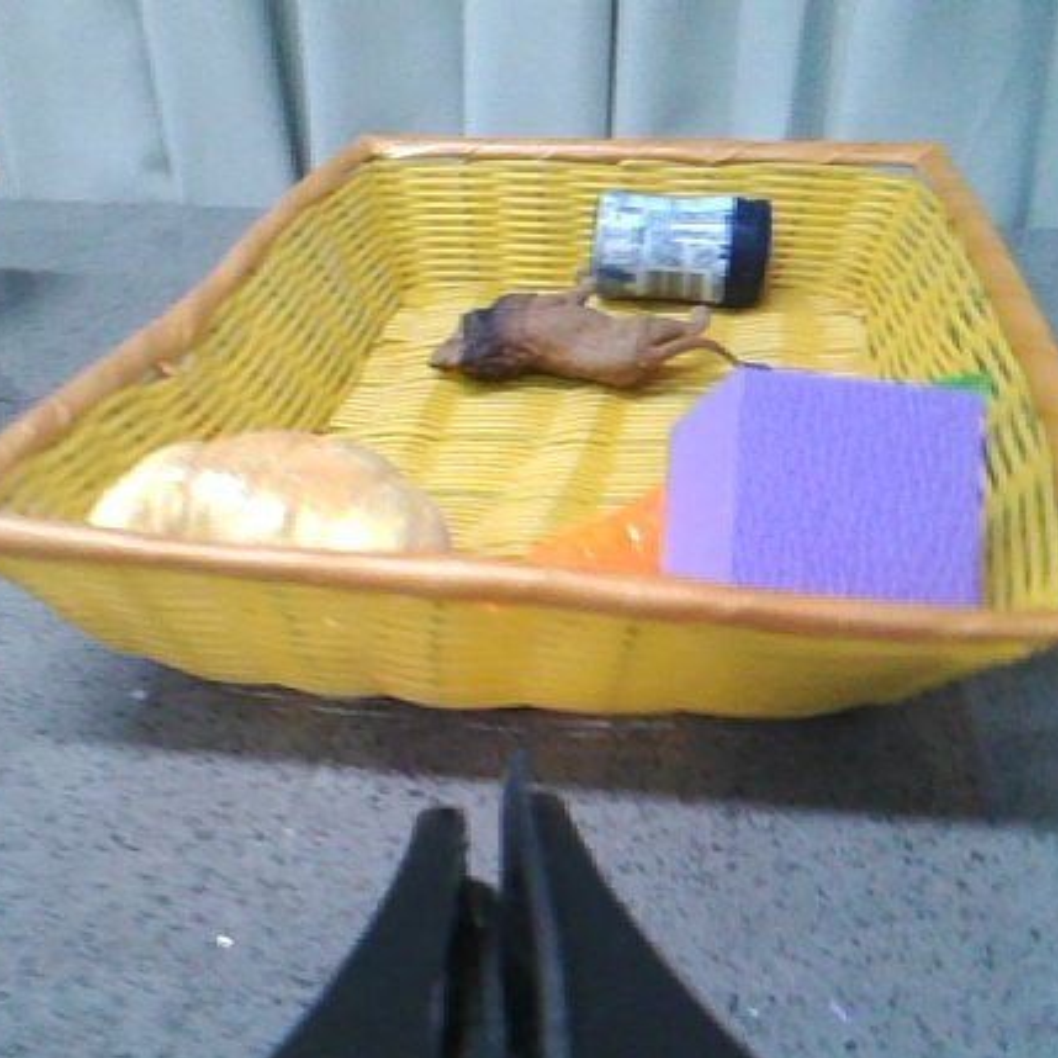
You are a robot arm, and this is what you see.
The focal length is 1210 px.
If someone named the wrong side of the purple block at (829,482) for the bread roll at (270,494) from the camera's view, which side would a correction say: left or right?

left

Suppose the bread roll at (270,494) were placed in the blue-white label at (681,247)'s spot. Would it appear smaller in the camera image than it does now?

yes

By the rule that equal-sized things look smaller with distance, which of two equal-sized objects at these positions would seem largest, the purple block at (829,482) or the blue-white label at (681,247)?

the purple block

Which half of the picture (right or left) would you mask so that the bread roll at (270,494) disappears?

left

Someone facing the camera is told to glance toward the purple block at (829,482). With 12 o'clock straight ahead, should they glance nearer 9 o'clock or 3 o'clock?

9 o'clock

